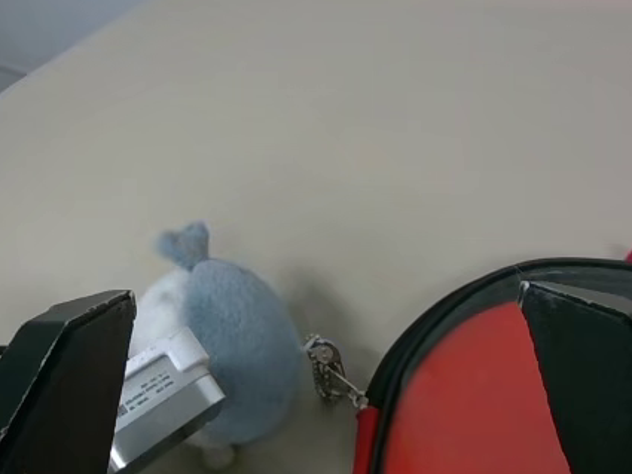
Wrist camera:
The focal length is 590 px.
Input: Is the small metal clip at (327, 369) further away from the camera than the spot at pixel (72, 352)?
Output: yep
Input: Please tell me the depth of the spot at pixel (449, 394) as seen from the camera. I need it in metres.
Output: 0.239 m
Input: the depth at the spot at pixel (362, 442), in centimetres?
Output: 23.2 cm
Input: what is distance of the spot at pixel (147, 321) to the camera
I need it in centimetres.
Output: 21.5 cm
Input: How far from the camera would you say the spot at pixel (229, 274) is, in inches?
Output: 8.8 in
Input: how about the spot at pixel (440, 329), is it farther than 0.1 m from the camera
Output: yep
